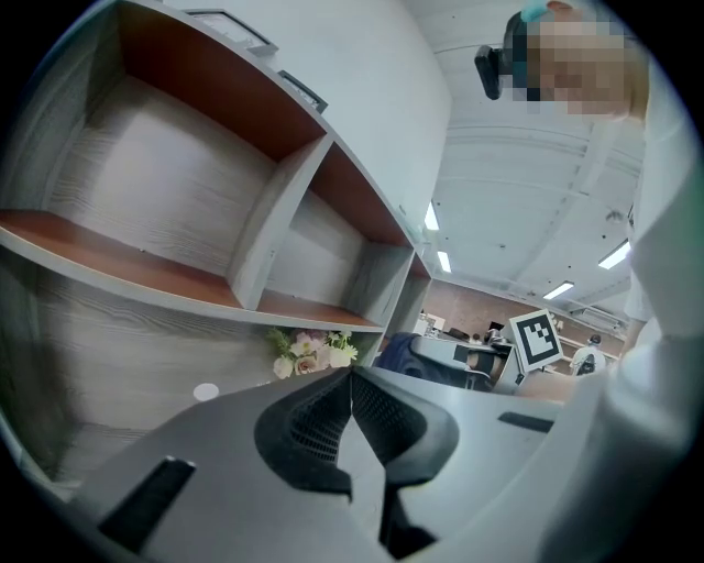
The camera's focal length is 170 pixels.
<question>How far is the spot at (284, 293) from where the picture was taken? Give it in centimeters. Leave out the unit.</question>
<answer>31.2</answer>
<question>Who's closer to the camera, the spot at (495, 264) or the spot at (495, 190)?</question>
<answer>spot at (495, 190)</answer>
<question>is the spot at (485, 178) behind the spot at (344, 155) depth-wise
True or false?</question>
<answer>true</answer>
